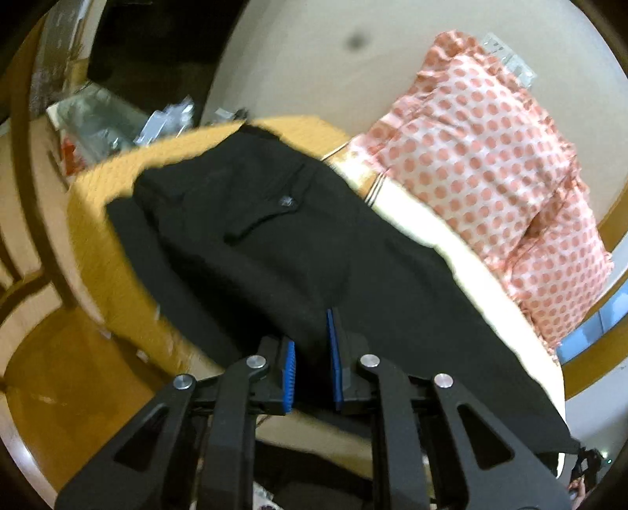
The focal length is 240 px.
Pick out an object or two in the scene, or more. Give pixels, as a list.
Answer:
- yellow bed [98,243]
- cluttered side table [106,122]

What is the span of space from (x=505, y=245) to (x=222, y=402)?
2.059 feet

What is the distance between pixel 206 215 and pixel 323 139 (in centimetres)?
36.9

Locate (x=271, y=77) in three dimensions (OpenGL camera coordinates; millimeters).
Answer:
(-128, 543, -575)

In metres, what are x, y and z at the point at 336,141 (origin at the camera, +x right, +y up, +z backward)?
(0.050, 0.244, -0.471)

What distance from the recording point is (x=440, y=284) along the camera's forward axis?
224mm

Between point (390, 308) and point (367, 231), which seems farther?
point (367, 231)

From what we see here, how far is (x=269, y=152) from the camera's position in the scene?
0.206 m

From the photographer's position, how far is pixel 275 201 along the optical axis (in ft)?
0.583

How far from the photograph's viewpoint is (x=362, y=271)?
0.188 metres

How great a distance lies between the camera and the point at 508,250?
449 mm

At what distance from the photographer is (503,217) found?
421mm

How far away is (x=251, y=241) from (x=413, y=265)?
0.154 m

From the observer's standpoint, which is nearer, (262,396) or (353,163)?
(262,396)

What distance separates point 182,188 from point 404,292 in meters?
0.194

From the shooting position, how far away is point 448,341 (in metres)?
0.187

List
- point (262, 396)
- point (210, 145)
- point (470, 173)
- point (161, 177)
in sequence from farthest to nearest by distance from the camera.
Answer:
1. point (470, 173)
2. point (210, 145)
3. point (161, 177)
4. point (262, 396)

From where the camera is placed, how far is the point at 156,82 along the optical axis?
50.5cm
